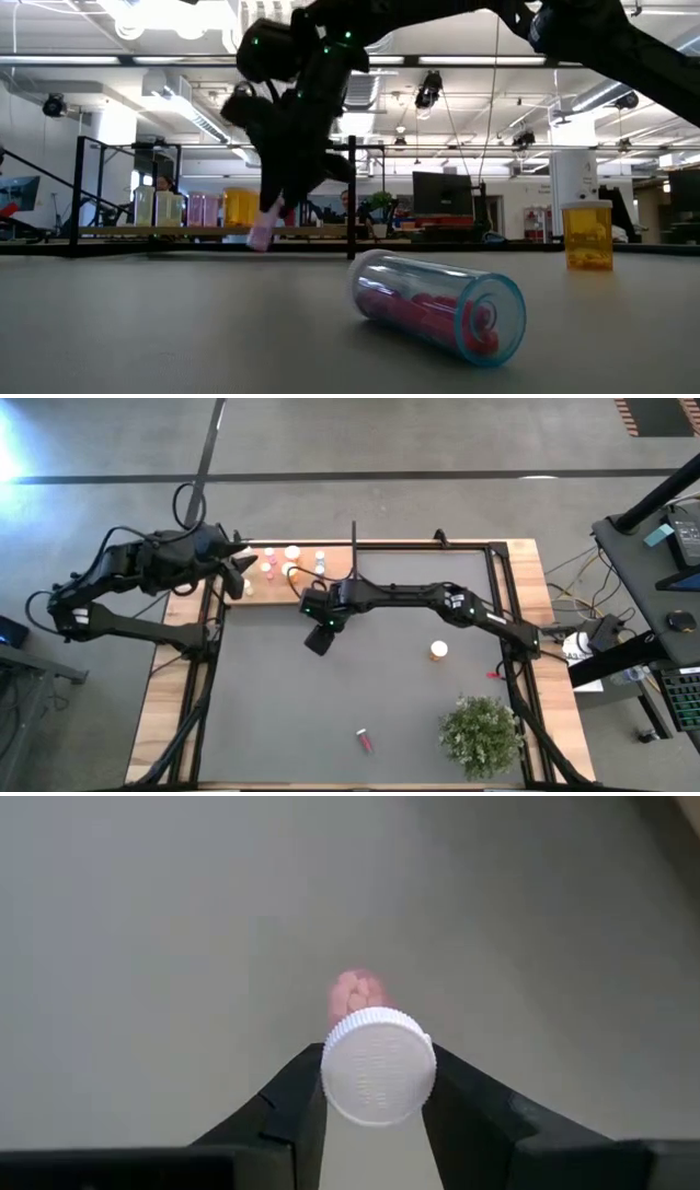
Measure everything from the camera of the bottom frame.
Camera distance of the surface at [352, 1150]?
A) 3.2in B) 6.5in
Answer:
B
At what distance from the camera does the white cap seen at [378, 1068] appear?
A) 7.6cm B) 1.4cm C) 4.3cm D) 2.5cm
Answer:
A
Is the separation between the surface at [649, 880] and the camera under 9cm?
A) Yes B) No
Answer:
B
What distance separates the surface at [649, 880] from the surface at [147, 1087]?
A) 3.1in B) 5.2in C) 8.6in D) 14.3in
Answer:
C
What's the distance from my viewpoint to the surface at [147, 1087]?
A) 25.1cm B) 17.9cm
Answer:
B
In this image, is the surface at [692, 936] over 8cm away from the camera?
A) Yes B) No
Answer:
A
